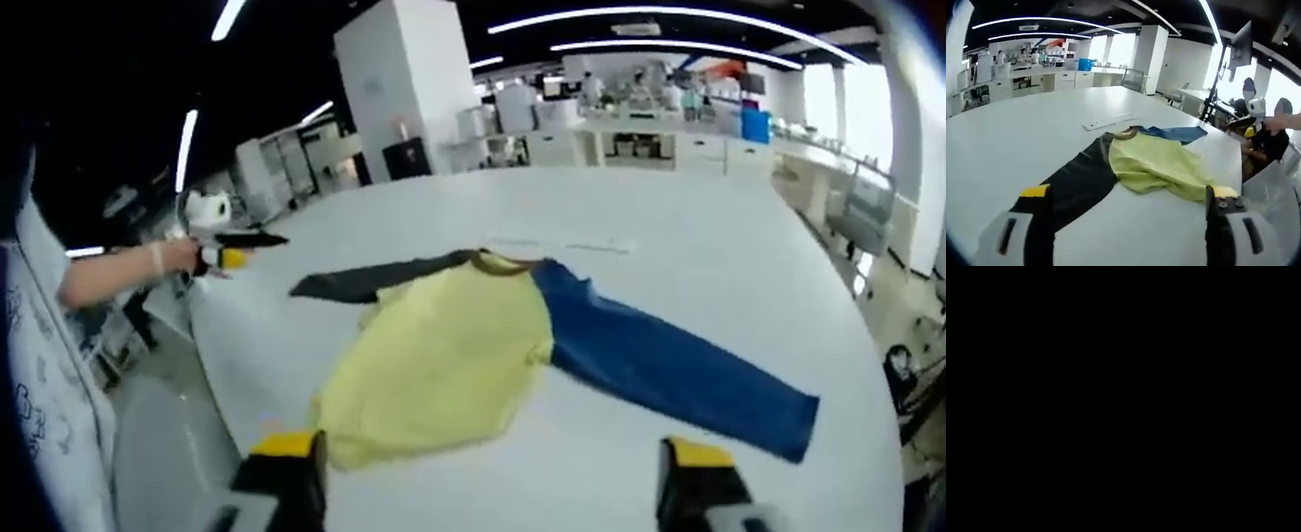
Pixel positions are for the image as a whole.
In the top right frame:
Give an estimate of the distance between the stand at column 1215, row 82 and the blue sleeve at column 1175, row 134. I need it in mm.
706 millimeters
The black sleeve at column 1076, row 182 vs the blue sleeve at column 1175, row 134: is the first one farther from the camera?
nope
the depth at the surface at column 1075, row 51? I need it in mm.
4290 millimeters
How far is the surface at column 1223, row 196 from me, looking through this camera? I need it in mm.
72 millimeters
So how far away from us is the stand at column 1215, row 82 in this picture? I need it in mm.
847 millimeters
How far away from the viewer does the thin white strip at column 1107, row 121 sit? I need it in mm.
584 millimeters
